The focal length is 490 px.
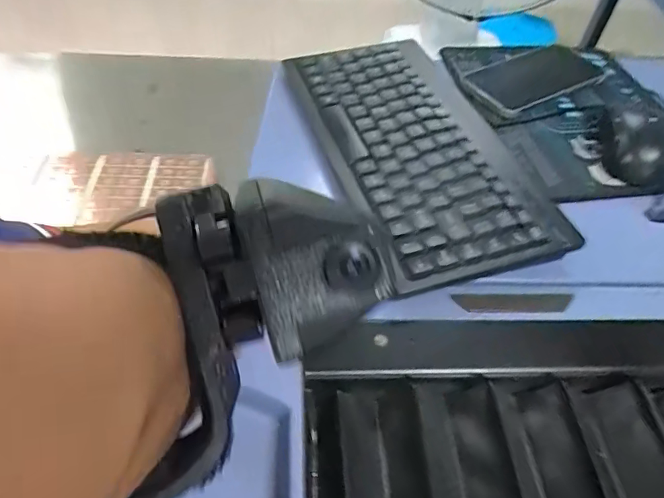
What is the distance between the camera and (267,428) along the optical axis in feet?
0.96

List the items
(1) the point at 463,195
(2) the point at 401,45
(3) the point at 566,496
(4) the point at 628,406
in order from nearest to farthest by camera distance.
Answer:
(3) the point at 566,496 → (4) the point at 628,406 → (1) the point at 463,195 → (2) the point at 401,45

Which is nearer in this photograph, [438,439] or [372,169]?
[438,439]

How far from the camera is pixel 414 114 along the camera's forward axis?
1.426 ft

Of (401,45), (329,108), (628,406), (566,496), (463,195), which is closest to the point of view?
(566,496)

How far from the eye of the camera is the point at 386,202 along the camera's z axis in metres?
0.36

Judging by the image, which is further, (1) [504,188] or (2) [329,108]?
(2) [329,108]

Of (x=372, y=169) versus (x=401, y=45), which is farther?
(x=401, y=45)

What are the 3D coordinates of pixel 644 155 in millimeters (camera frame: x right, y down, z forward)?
(275, -82, 427)

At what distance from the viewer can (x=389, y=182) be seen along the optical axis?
37.6 centimetres

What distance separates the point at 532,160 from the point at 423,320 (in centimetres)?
21.5

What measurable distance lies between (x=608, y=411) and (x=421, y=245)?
0.511ft

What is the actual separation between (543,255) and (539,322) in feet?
0.16

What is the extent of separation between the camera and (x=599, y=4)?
190.9 cm

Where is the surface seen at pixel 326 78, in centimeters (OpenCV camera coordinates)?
(-0.5, -16.3, 46.4)

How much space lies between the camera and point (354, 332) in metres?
0.31

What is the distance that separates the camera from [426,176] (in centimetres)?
38.0

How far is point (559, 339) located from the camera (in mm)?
326

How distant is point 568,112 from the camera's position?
48.9 cm

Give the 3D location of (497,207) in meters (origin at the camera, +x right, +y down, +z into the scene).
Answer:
(0.123, -0.031, 0.359)

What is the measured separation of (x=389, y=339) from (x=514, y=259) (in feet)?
0.35

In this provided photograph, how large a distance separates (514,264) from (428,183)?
8.9cm

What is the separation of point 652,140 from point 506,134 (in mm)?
122
